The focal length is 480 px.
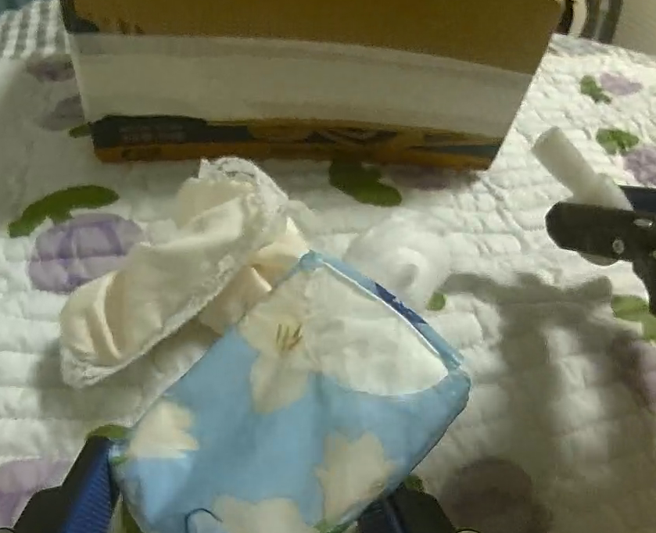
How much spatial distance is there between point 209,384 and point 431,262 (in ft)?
0.307

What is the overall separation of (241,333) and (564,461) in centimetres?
12.7

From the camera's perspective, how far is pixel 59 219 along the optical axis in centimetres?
18.4

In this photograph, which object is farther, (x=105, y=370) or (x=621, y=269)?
(x=621, y=269)

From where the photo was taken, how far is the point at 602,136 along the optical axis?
1.070 ft

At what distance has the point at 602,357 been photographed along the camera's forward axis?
18.3cm

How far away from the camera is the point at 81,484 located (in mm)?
80

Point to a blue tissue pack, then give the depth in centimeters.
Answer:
(291, 419), 9.1 centimeters

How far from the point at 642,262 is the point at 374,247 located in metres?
0.097

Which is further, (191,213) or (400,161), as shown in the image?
(400,161)

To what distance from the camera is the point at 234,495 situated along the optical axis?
0.086 m

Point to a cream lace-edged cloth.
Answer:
(173, 278)

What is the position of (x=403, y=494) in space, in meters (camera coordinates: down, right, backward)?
(0.046, 0.017, -0.091)

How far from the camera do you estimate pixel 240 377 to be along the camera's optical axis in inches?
3.89

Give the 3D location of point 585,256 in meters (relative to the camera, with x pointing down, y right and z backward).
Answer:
(-0.007, 0.111, -0.186)

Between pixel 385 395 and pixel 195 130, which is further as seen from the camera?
pixel 195 130

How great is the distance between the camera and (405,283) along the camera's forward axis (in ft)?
0.511

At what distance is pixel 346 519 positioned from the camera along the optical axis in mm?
84

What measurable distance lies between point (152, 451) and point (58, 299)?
97mm
